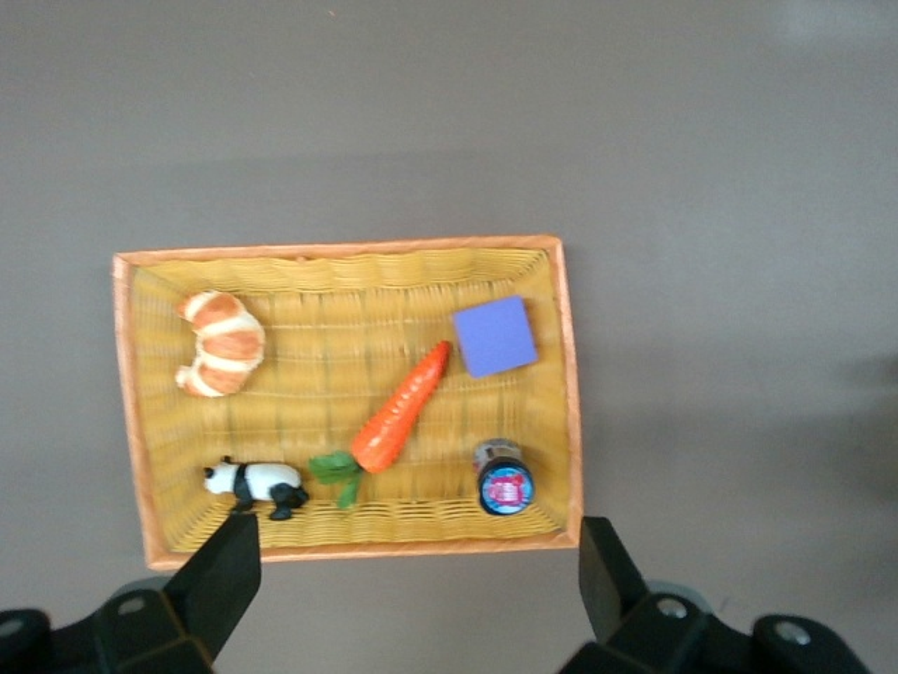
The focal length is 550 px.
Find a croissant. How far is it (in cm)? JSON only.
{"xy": [229, 330], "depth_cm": 48.5}
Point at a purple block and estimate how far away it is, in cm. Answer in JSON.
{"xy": [494, 333], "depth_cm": 47.9}
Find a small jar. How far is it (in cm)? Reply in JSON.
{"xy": [503, 476], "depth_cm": 46.2}
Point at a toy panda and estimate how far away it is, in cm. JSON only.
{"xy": [275, 483], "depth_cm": 50.8}
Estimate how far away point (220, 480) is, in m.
0.512
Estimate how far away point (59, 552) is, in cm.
54.3
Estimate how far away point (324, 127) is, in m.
0.530
